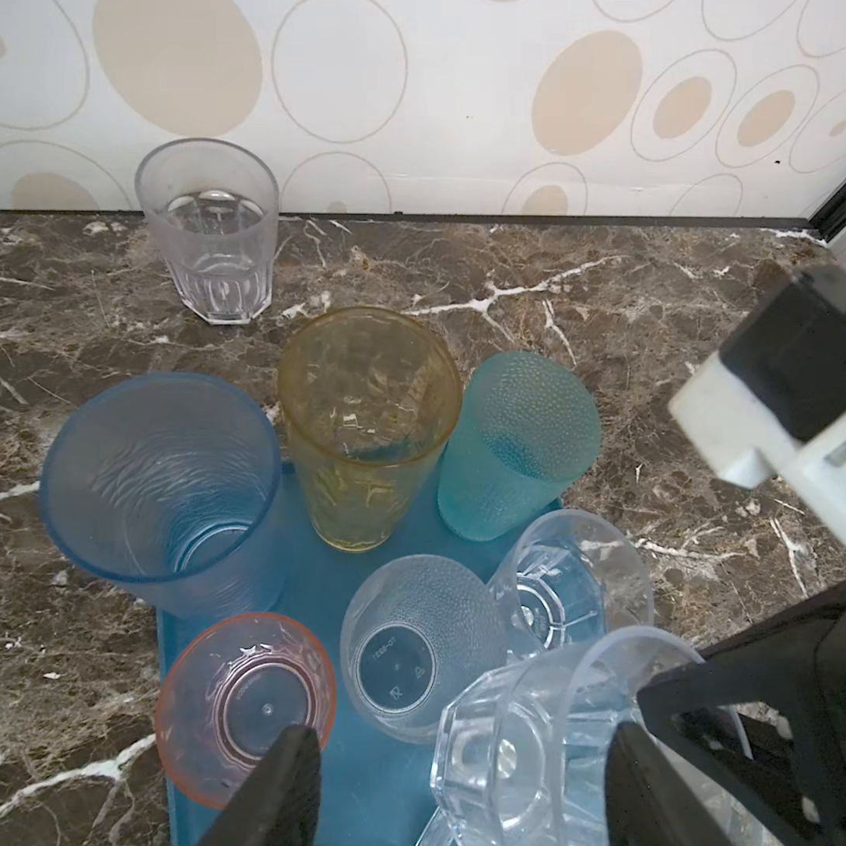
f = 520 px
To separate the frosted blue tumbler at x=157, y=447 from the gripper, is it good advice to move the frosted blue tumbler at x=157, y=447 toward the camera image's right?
no
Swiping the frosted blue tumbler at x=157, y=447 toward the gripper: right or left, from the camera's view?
right
